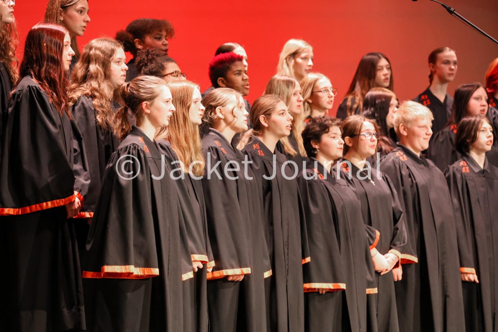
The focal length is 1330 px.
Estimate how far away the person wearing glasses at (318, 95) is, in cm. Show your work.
Edge pixels: (308, 73), (308, 121)
Actual size ≈ 37.8 cm
Size in the image = 121 - 73 = 48 px
Depth = focal length × actual size / size in the image = 1330 × 37.8 / 48 = 1047.4 cm
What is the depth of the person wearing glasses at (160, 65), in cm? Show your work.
Edge pixels: (135, 64), (186, 75)
Actual size ≈ 34.3 cm
Size in the image = √((186 - 135)² + (75 - 64)²) = 52 px
Depth = focal length × actual size / size in the image = 1330 × 34.3 / 52 = 877.3 cm
